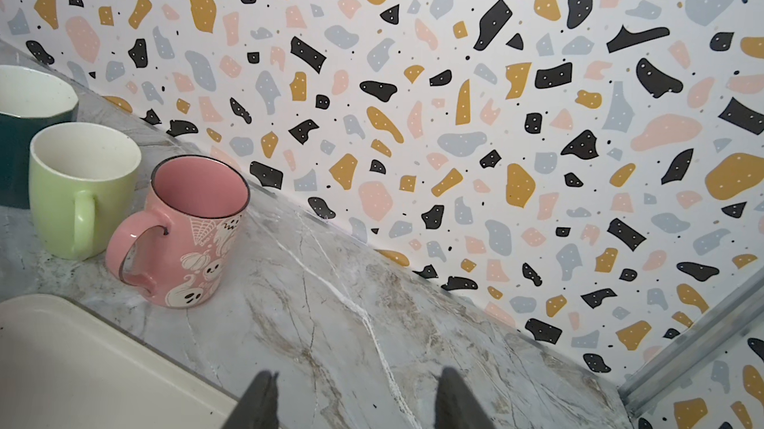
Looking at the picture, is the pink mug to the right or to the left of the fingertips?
left
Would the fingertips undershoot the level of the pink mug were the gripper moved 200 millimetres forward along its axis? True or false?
true
